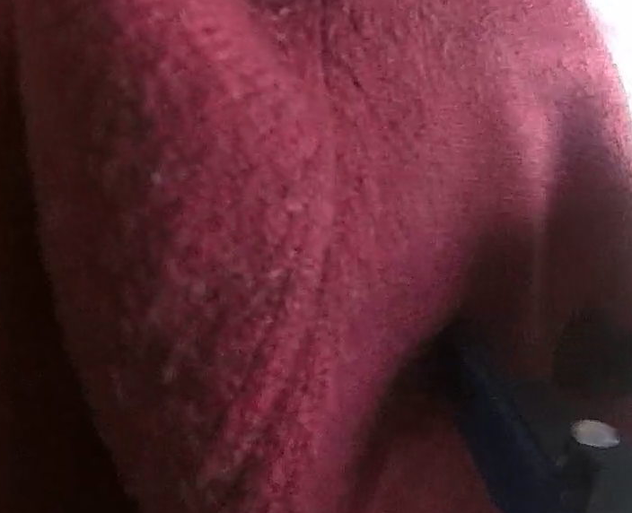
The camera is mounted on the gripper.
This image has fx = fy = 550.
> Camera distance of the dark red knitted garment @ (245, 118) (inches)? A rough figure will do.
3 inches
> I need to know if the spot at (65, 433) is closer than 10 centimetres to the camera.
Yes
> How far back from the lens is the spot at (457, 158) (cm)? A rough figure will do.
11 centimetres
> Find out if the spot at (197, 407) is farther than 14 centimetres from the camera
No
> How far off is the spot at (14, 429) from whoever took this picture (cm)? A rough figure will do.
8 centimetres
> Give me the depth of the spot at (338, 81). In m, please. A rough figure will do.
0.09 metres
